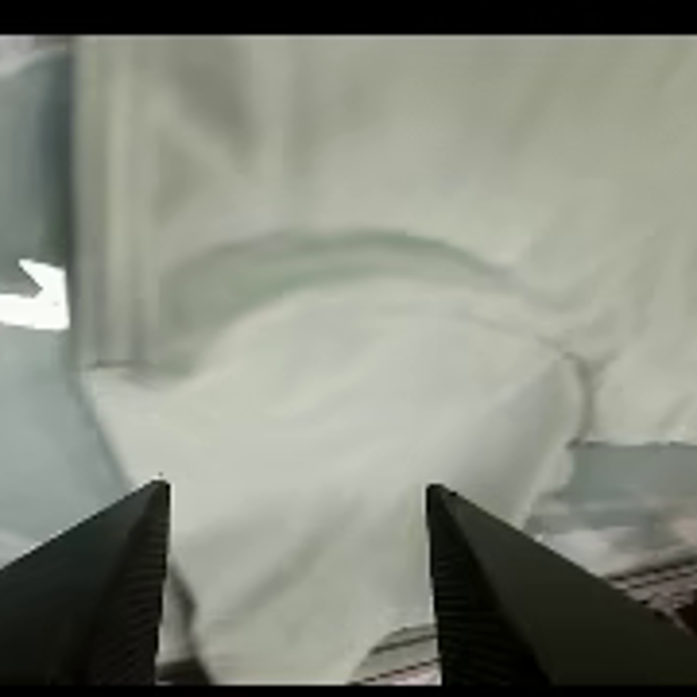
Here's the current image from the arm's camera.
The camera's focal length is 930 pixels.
pixel (133, 284) depth (from camera): 182 millimeters
pixel (679, 509) depth (from camera): 553 millimeters
pixel (13, 137) depth (from camera): 147 millimeters
pixel (29, 404) depth (from camera): 188 millimeters
pixel (94, 350) depth (from camera): 188 millimeters
pixel (199, 261) depth (from camera): 188 millimeters
pixel (385, 513) range from camera: 322 millimeters
